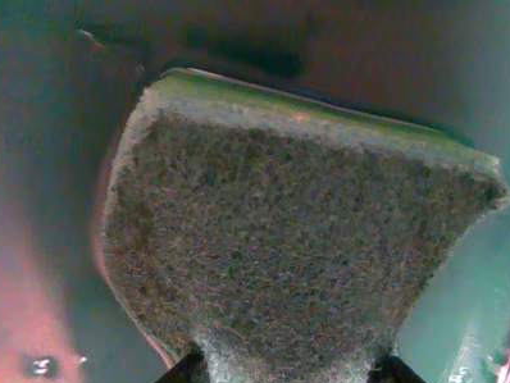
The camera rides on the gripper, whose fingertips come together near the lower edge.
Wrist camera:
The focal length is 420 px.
Shift the hand to face the sponge at (294,205): how much over and up or down?
Right 0.001 metres and up 0.042 metres.

